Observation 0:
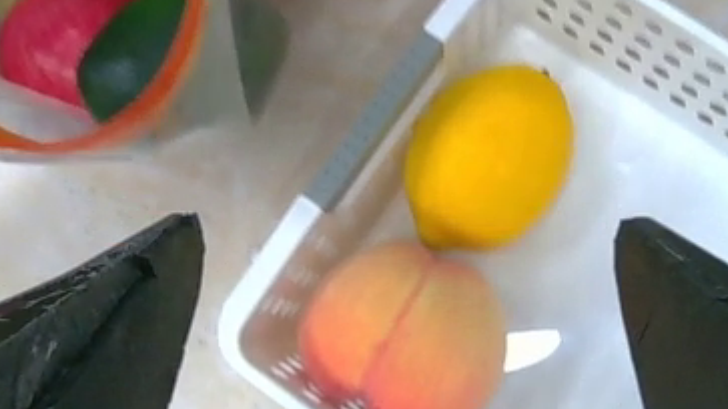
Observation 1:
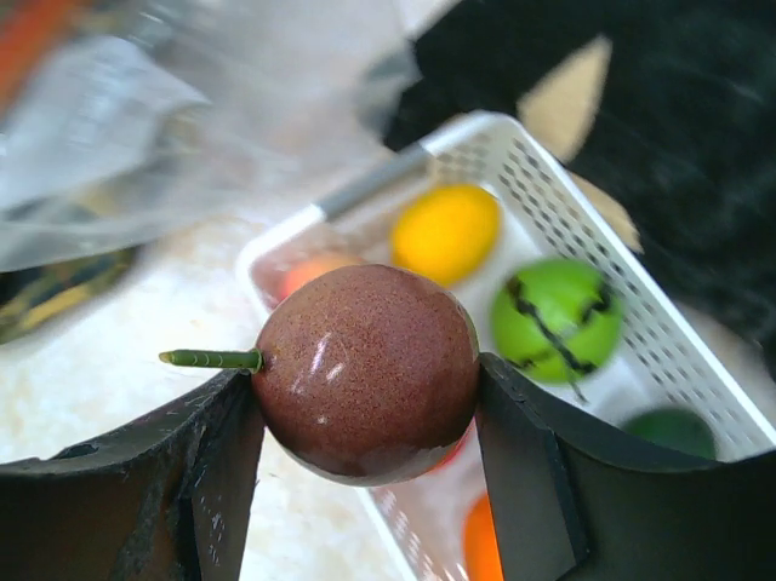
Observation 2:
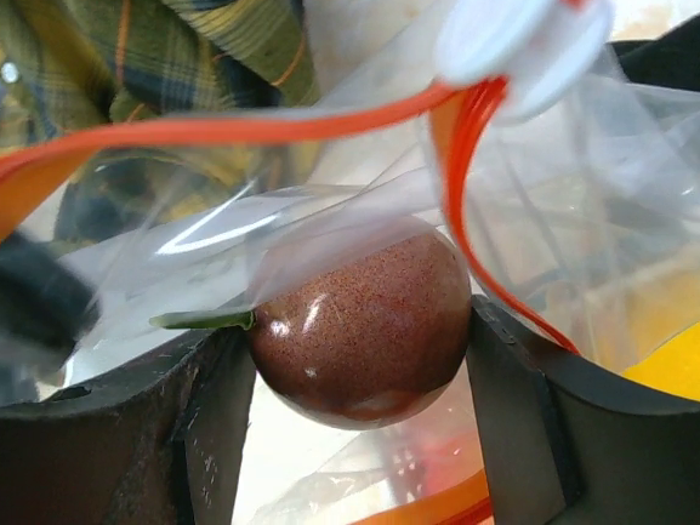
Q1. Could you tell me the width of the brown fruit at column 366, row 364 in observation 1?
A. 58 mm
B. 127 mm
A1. A

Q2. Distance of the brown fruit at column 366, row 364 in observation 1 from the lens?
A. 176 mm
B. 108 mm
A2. B

